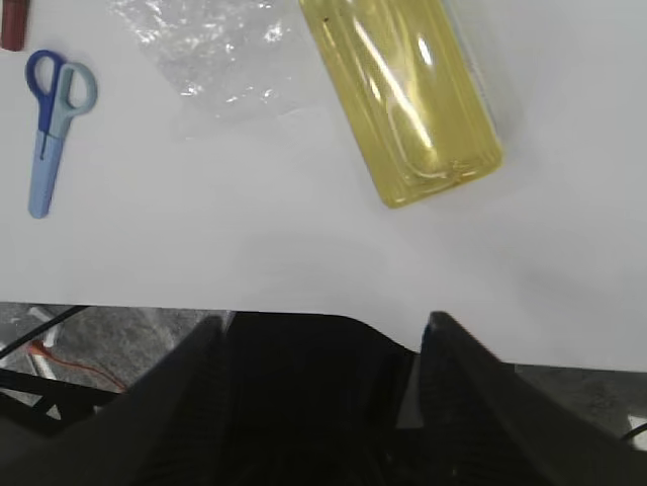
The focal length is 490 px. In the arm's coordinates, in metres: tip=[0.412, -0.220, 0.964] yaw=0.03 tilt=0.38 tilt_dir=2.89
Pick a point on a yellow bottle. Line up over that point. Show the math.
Yellow bottle: pixel (391, 55)
Going straight down, the gripper lands at: (410, 200)
Error right in the image ~ -0.012 m
Error up in the image ~ 0.063 m
Image right, in the arm's axes = (cos(yaw), sin(yaw)) = (cos(0.03), sin(0.03)) = (1.000, 0.030)
Image up, in the arm's axes = (-sin(yaw), cos(yaw)) = (-0.030, 1.000)
Move = error right * image right + error up * image up = -0.012 * (1.000, 0.030) + 0.063 * (-0.030, 1.000) = (-0.014, 0.063) m
New position = tip + move = (0.412, -0.220) + (-0.014, 0.063) = (0.398, -0.157) m
Length of the move = sqrt((-0.014)**2 + 0.063**2) = 0.065 m
Lined up before moving (within 0.02 m)? 0.065 >= 0.02, so no
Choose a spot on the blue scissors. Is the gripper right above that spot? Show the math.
Blue scissors: pixel (57, 110)
Going straight down, the gripper lands at: (410, 200)
Error right in the image ~ -0.252 m
Error up in the image ~ 0.028 m
Image right, in the arm's axes = (cos(yaw), sin(yaw)) = (cos(0.03), sin(0.03)) = (1.000, 0.030)
Image up, in the arm's axes = (-sin(yaw), cos(yaw)) = (-0.030, 1.000)
Move = error right * image right + error up * image up = -0.252 * (1.000, 0.030) + 0.028 * (-0.030, 1.000) = (-0.253, 0.020) m
New position = tip + move = (0.412, -0.220) + (-0.253, 0.020) = (0.159, -0.200) m
Length of the move = sqrt((-0.253)**2 + 0.020**2) = 0.254 m
Lined up (within 0.02 m)? 0.254 >= 0.02, so no
